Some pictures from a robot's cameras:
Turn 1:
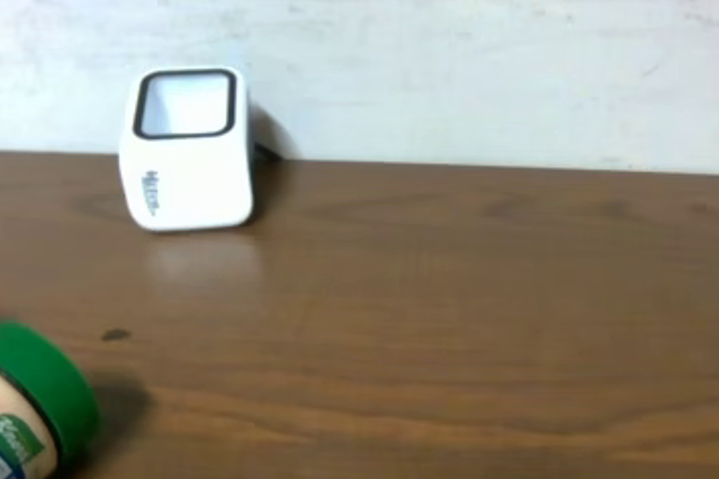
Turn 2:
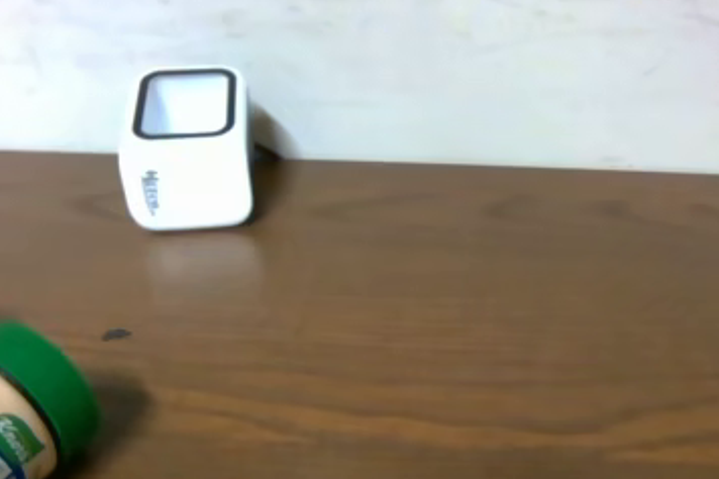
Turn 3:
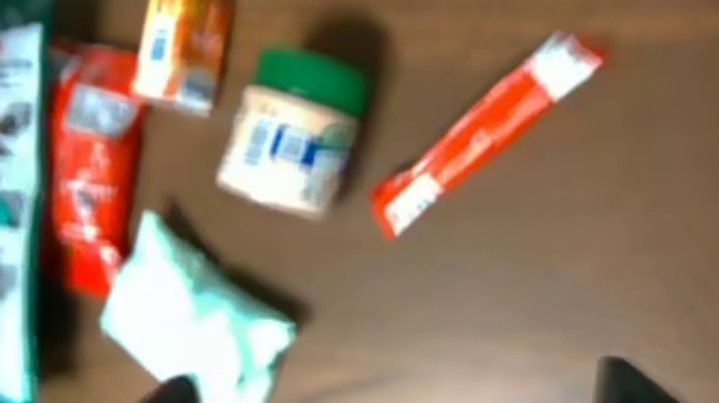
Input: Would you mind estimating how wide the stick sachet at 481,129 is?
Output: Around 2.9 cm
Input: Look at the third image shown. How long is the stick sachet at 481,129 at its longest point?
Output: Around 15.2 cm
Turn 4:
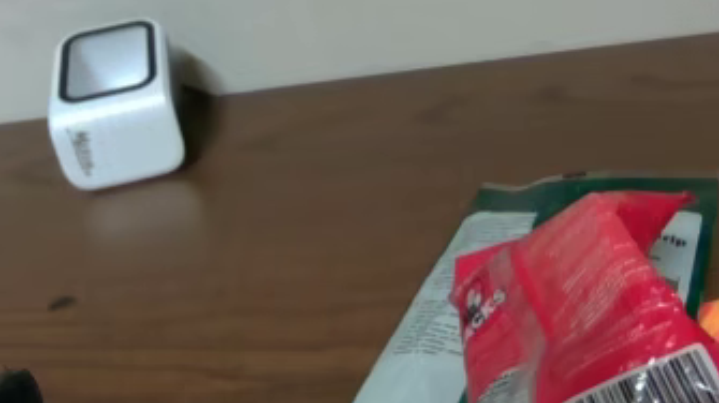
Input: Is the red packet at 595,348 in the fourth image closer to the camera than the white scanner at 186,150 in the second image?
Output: Yes
